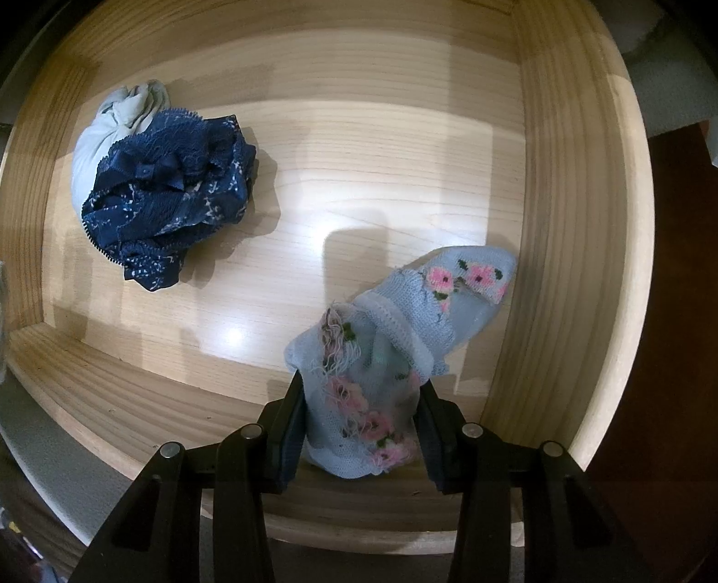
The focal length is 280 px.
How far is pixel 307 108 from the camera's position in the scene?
106 mm

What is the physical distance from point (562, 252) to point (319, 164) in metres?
0.102

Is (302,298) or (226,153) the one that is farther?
(302,298)

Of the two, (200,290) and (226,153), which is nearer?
(226,153)

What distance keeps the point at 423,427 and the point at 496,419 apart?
0.178 ft

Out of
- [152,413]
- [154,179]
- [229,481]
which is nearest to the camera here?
[229,481]

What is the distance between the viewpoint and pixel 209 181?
8.8cm

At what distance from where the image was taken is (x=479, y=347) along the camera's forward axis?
4.64 inches

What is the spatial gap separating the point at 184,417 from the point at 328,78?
17.8 cm

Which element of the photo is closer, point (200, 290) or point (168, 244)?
point (168, 244)

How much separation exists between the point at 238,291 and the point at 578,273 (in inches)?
5.35

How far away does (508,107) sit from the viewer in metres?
0.099

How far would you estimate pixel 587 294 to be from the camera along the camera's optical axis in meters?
0.068

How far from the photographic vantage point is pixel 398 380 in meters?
0.086

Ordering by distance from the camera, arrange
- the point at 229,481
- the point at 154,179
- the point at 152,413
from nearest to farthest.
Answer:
the point at 229,481 → the point at 154,179 → the point at 152,413

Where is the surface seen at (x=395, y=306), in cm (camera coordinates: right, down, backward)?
(1.2, 0.5, -8.9)

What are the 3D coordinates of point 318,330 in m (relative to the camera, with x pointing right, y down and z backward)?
(-0.014, 0.013, -0.095)

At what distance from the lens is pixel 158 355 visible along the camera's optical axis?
12.7cm

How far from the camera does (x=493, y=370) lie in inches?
4.72

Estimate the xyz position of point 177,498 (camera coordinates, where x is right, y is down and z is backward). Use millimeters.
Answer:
(-44, 49, -43)

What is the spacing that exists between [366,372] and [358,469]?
38mm

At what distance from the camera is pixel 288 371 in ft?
0.398

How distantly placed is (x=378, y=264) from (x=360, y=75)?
0.296ft
